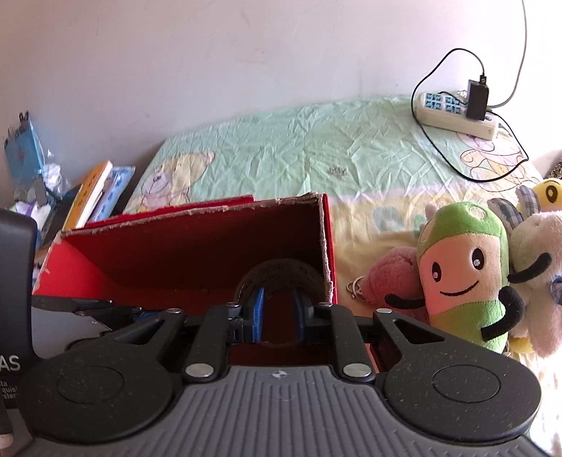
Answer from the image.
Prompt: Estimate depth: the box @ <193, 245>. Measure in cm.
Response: 23.6

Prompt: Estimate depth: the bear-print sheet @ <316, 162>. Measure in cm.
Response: 42.2

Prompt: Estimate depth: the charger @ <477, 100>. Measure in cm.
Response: 33.3

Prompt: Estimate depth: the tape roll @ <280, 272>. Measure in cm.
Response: 25.5

